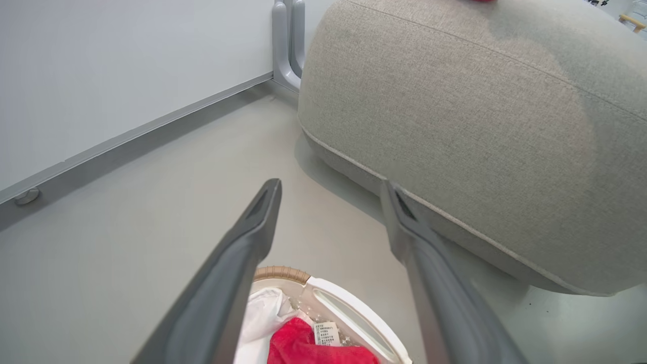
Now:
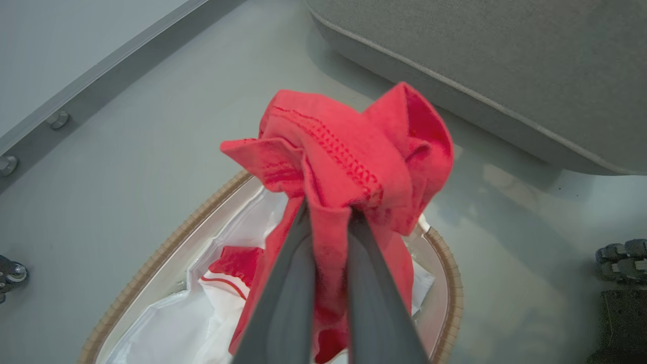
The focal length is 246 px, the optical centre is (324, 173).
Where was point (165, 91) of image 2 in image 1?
[150, 178]
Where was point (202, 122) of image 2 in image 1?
[182, 215]
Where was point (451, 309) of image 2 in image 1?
out of view
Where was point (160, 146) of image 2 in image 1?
[131, 236]
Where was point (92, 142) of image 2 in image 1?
[57, 224]
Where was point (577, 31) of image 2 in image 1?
[525, 175]
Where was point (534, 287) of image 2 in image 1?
out of view
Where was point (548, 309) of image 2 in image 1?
out of view
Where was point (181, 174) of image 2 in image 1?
[147, 270]
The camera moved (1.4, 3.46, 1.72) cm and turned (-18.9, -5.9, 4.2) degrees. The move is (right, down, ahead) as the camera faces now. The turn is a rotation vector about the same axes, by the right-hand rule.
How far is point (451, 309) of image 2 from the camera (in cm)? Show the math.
In image 1: out of view, so can't triangulate
Estimated depth ≈ 20.0 cm
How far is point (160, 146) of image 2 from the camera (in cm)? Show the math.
In image 1: (131, 236)
Lens distortion: too large to triangulate
Estimated depth ≈ 40.8 cm
